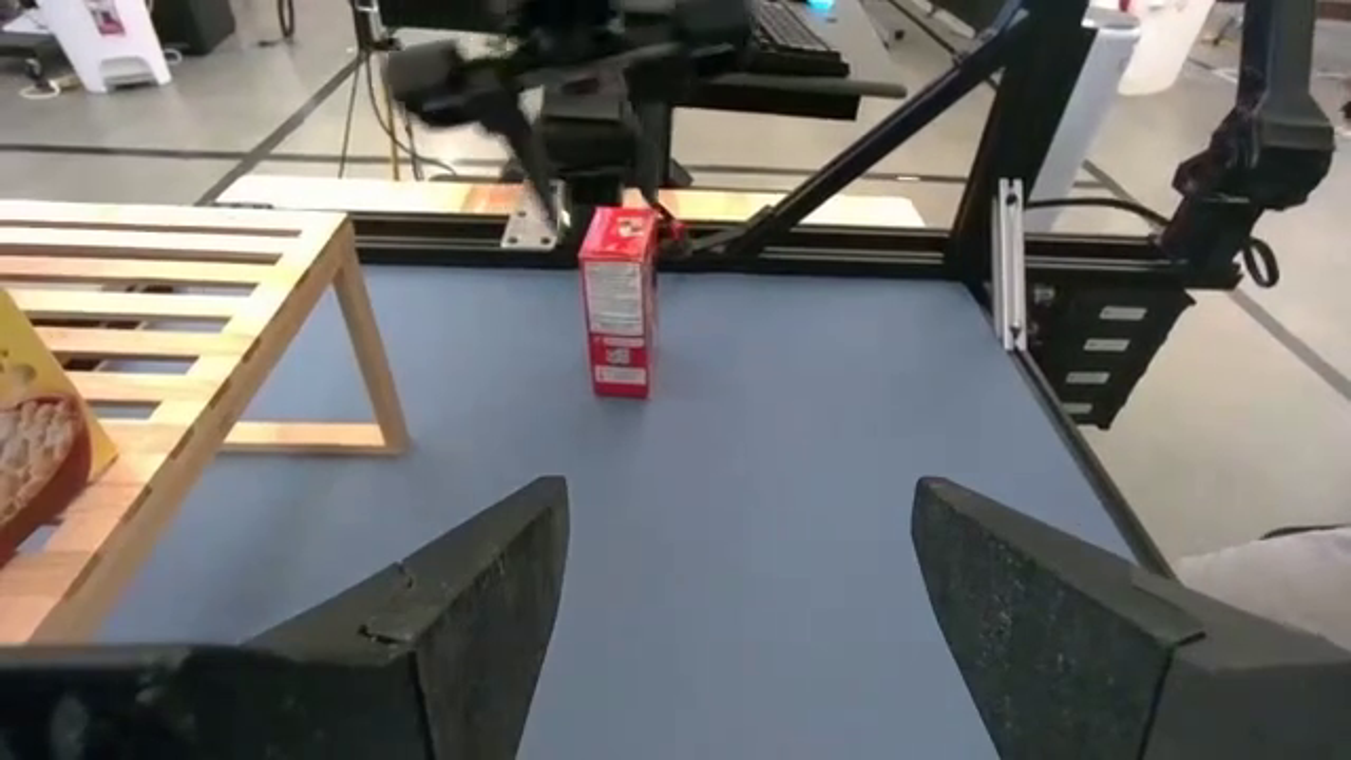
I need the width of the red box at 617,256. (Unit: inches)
1.8 inches

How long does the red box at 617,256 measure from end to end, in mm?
134 millimeters

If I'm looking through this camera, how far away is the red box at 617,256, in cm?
43.3 centimeters

